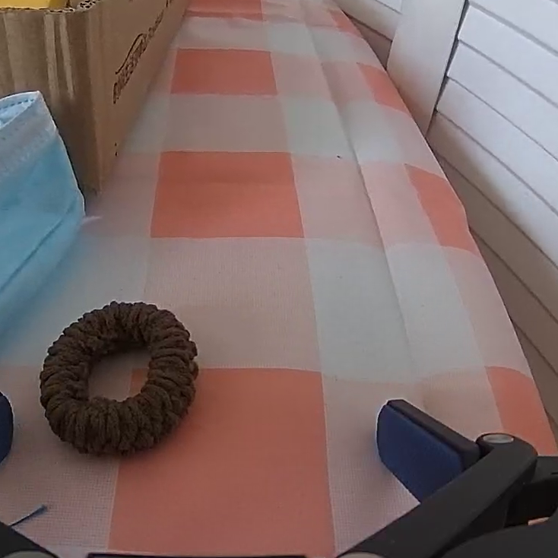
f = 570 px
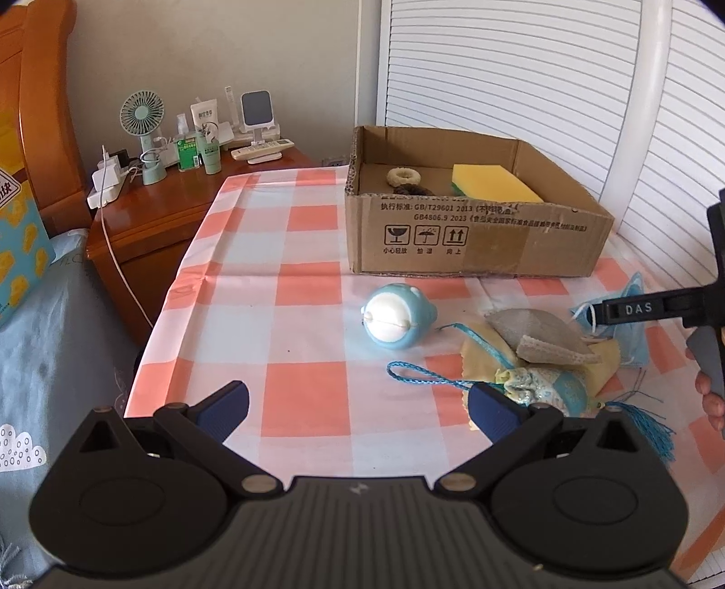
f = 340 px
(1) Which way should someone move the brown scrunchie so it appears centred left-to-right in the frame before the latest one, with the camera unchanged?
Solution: Right
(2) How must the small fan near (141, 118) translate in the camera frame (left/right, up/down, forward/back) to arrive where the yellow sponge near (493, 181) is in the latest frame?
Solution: 0.608m to the right, then 0.250m down, then 0.175m back
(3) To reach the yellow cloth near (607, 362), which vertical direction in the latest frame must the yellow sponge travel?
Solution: Down
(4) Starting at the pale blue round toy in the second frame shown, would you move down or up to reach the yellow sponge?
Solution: Up
